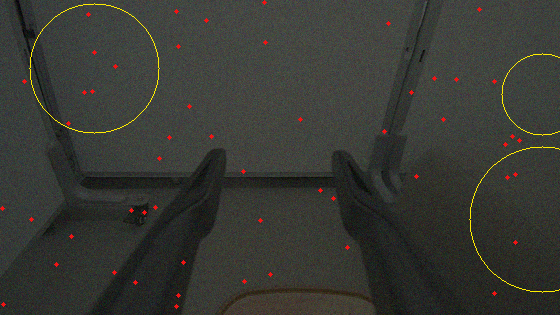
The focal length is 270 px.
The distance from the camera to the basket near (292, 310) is 19.2 inches.
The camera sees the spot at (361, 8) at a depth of 26.3 inches.
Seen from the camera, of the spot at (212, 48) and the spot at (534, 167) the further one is the spot at (212, 48).
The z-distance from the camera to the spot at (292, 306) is 19.0 inches.
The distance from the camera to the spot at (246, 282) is 25.0 inches.
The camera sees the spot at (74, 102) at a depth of 26.9 inches.
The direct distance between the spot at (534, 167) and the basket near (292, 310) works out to 20.1 inches.
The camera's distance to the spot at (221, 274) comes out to 25.5 inches.
